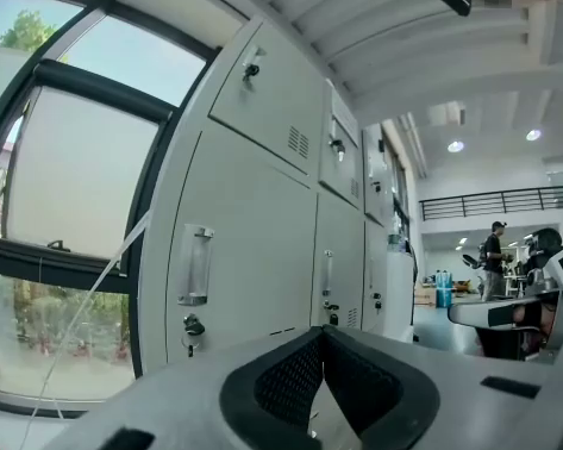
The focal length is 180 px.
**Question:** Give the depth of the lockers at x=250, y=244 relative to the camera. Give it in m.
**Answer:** That's 0.304 m.

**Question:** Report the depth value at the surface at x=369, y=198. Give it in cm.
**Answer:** Estimated at 65.9 cm.

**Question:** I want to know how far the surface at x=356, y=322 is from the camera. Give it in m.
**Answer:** About 0.510 m.

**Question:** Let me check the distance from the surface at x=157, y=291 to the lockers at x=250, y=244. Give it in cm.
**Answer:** Straight line: 15.4 cm.

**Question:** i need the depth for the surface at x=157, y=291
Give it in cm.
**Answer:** 20.3 cm.

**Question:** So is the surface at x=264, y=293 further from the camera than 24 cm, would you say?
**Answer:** yes

